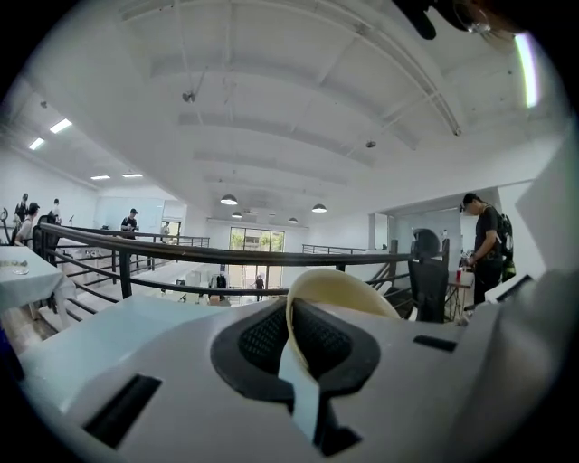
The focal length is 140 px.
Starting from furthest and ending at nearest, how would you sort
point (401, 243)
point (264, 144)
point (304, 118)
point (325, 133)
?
point (401, 243) → point (264, 144) → point (325, 133) → point (304, 118)

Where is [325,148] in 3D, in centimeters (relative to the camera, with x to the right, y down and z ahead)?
(102.3, -228.2, 338.2)

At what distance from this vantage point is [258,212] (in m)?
6.93

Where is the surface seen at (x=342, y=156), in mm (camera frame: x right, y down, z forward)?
(1670, -2292, 3753)

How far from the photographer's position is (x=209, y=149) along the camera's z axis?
326.9cm

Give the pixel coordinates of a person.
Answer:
(485, 243)

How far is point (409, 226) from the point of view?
12.770 feet

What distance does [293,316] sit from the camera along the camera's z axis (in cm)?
9.7

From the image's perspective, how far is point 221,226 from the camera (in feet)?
21.53

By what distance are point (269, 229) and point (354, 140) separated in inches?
214.20

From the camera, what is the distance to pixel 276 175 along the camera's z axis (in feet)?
15.57

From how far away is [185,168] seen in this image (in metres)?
3.26

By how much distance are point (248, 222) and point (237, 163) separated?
3.58 meters

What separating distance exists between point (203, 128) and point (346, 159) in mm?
4089

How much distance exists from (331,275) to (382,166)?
511.2cm

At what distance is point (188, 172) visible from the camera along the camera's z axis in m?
3.51

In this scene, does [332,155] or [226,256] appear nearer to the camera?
[226,256]

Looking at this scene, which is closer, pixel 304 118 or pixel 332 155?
pixel 304 118
